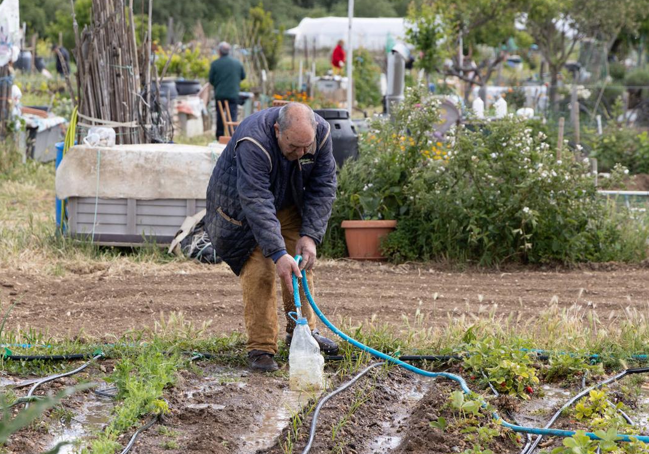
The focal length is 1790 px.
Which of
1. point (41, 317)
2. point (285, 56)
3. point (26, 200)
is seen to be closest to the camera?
point (41, 317)

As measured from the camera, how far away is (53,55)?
66636mm

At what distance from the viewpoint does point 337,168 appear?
18.0 metres

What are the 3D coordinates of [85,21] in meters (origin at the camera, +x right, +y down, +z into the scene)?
(-7.54, -6.49, 56.52)

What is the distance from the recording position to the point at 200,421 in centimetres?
831

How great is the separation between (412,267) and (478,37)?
3246cm

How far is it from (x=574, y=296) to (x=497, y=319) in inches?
70.1

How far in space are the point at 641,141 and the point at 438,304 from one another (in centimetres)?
1469

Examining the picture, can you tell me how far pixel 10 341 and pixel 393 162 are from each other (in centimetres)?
681

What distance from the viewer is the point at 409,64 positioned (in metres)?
31.3

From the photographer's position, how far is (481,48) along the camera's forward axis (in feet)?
212

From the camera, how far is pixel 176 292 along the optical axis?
1375 centimetres

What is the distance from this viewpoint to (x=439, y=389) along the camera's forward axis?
9034 millimetres

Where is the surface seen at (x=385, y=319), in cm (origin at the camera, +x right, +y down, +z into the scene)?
(41, 63, 1214)

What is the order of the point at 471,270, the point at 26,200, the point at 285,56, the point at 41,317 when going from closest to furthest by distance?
the point at 41,317, the point at 471,270, the point at 26,200, the point at 285,56

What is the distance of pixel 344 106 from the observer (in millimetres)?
41004

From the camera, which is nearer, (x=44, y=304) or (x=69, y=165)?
(x=44, y=304)

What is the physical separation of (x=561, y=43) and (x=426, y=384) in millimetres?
39267

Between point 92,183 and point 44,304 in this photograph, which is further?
point 92,183

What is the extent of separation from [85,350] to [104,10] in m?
8.21

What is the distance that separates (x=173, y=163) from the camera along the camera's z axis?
1623cm

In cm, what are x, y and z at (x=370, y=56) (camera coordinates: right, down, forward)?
(135, -502, 5279)

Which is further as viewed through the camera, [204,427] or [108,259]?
[108,259]
